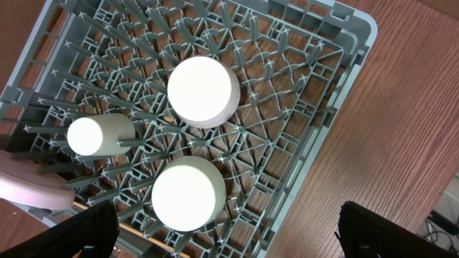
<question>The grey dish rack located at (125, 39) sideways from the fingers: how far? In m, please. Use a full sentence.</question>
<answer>To be in line with the grey dish rack located at (125, 39), the fingertips should slide 0.19 m to the left.</answer>
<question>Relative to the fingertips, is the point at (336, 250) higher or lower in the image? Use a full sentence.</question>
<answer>The point at (336, 250) is lower in the image.</answer>
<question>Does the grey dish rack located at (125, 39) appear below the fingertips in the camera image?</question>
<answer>No.</answer>
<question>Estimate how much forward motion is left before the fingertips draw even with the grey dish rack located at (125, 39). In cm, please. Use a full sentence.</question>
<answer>The fingertips would come level with the grey dish rack located at (125, 39) after a forward move of 38 cm.</answer>
